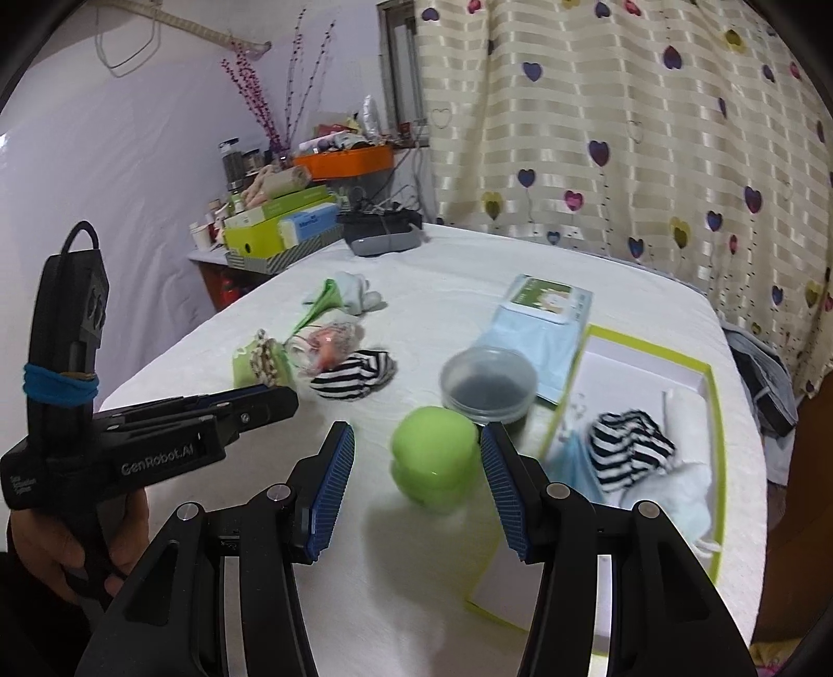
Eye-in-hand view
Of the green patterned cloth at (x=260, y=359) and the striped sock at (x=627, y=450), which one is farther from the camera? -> green patterned cloth
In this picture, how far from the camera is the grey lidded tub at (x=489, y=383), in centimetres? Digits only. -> 21.5
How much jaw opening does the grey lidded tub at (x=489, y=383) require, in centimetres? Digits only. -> 6.9
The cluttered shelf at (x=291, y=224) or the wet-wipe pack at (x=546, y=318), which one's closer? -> wet-wipe pack
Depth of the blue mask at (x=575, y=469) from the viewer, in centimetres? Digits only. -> 17.7
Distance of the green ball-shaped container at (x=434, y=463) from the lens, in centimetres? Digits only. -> 17.0
